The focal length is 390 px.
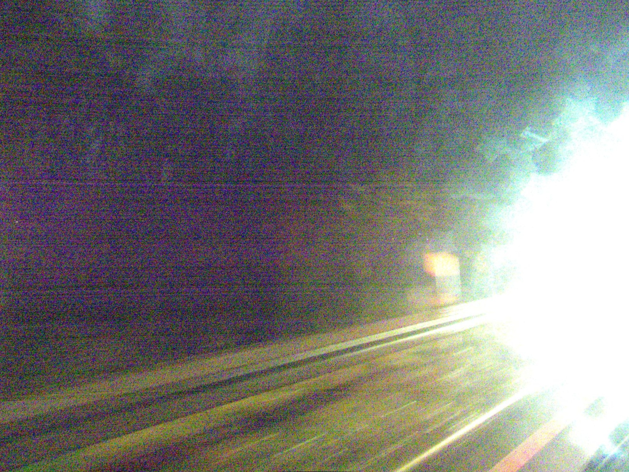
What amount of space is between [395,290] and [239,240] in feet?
12.7

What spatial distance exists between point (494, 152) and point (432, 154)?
798cm

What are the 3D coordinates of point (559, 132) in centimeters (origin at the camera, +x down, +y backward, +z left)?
(-852, -3339, -2100)

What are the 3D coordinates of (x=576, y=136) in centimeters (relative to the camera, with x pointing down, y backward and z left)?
(-964, -3931, -2649)

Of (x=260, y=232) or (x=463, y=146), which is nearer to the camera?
(x=260, y=232)

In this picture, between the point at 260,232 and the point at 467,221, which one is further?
the point at 467,221

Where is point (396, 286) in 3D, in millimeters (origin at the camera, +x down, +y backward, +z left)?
(1083, -8670, -1823)

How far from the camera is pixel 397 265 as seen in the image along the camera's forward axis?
844cm

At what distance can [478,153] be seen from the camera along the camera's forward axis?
151ft

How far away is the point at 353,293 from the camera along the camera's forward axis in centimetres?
793

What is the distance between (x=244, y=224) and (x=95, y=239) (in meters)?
3.23

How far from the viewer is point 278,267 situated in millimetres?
7342

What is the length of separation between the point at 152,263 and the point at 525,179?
13.8 meters

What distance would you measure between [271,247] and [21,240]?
420cm

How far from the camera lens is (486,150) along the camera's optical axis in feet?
152

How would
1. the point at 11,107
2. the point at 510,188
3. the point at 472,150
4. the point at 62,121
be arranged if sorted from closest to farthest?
1. the point at 11,107
2. the point at 62,121
3. the point at 510,188
4. the point at 472,150

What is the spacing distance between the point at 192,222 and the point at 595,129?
1642 inches

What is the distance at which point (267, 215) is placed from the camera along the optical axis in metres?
7.16

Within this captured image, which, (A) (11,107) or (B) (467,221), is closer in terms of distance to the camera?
(A) (11,107)

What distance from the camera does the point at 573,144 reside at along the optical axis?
1569 inches

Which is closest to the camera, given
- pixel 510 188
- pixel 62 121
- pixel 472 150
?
pixel 62 121

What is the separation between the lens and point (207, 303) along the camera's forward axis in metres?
19.3

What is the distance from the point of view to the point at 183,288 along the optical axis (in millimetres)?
5754
